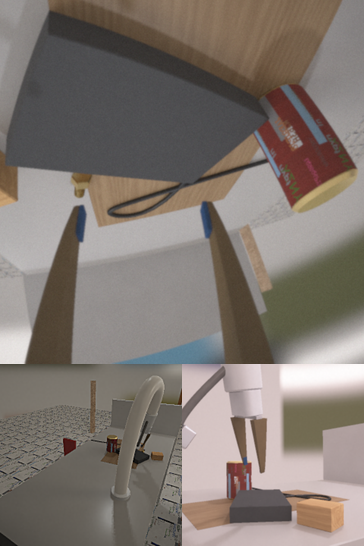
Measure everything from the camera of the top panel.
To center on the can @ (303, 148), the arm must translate right.
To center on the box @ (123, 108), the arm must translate left.
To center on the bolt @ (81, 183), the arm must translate left.
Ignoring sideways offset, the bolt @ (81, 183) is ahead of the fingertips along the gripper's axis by 9cm.
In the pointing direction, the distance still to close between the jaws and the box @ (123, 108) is 6cm.
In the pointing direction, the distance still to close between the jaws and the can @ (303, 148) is 6cm.
